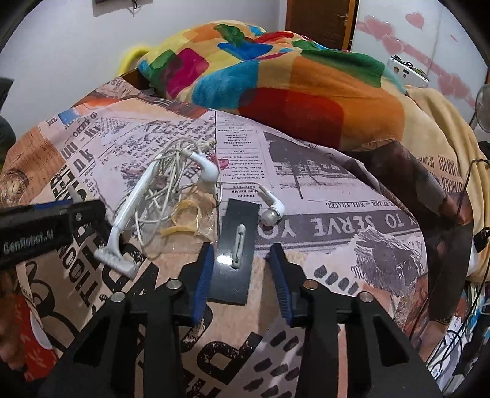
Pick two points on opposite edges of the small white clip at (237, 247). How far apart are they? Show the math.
Physical size ≈ 3.3 cm
Endpoints: (235, 269), (241, 223)
Size in pixels = √((241 − 235)² + (269 − 223)²) = 46 px
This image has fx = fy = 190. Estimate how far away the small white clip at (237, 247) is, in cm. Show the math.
Distance = focal length × physical size ÷ size in pixels = 190 × 3.3 ÷ 46 = 13.6 cm
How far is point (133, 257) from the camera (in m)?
0.123
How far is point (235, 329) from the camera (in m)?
0.098
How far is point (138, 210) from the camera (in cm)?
14.4
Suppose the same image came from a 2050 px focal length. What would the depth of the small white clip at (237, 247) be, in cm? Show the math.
Distance = focal length × physical size ÷ size in pixels = 2050 × 3.3 ÷ 46 = 147.1 cm
